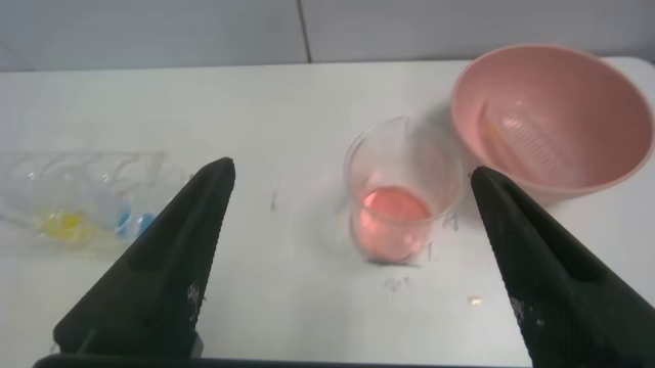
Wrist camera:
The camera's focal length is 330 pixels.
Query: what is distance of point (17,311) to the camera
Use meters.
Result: 0.316
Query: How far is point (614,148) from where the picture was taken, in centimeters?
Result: 26.9
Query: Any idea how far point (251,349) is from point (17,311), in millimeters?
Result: 237
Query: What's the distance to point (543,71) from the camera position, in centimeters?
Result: 30.7
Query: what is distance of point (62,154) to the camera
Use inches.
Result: 15.8
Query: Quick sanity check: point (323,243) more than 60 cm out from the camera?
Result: No
